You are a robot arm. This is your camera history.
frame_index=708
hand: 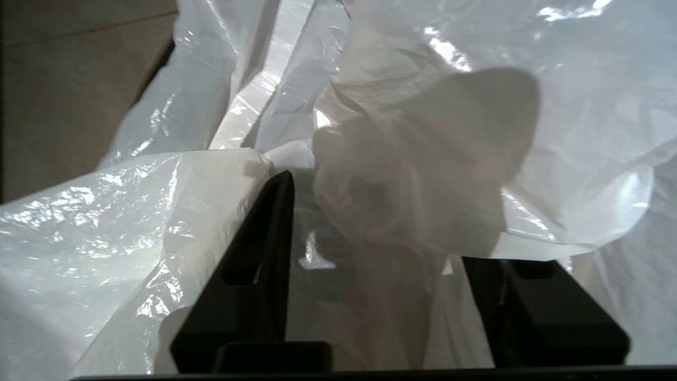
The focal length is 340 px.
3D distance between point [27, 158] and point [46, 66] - 120 mm
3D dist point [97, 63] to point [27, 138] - 135 mm
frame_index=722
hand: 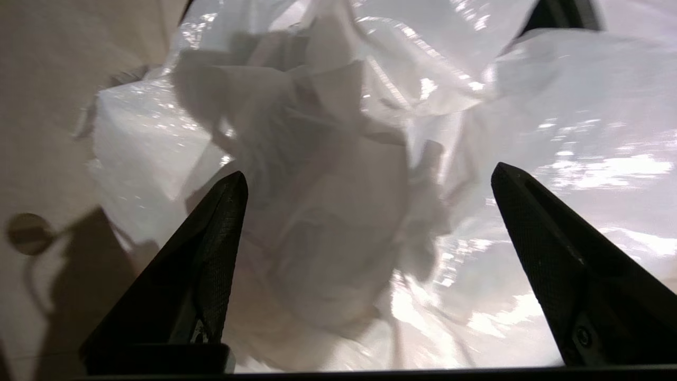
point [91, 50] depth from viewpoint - 414 mm
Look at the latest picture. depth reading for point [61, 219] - 454 mm
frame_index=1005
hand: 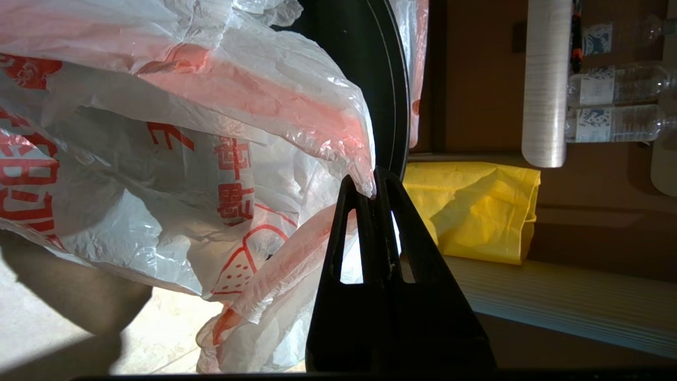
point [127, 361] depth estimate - 400 mm
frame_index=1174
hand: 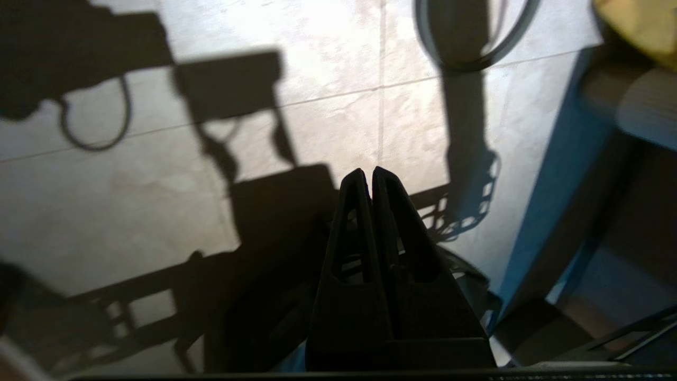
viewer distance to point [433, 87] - 615 mm
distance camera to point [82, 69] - 404 mm
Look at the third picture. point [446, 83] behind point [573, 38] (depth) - 395 mm
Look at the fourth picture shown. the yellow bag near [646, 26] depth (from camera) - 632 mm
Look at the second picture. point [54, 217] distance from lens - 453 mm
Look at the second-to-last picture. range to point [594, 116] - 633 mm
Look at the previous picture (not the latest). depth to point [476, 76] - 1001 mm
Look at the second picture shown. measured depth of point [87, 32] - 409 mm
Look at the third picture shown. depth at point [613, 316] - 669 mm
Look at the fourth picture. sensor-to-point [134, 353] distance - 651 mm
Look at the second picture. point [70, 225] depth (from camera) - 457 mm
